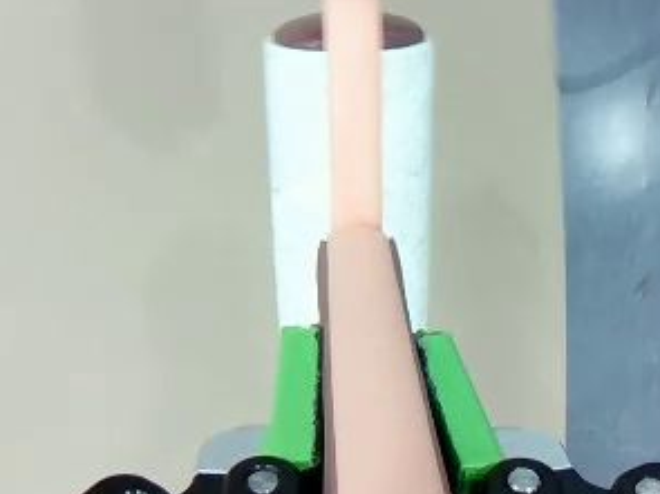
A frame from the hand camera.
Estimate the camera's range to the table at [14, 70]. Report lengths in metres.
Maybe 0.362 m.

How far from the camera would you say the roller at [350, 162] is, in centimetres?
Close to 17.0 cm.

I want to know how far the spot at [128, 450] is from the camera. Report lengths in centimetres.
About 43.2 cm from the camera.

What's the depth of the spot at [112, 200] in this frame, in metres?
That's 0.383 m.

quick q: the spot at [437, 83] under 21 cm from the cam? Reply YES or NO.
NO

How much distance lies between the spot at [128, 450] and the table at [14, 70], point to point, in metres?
Around 0.211 m, point to point.

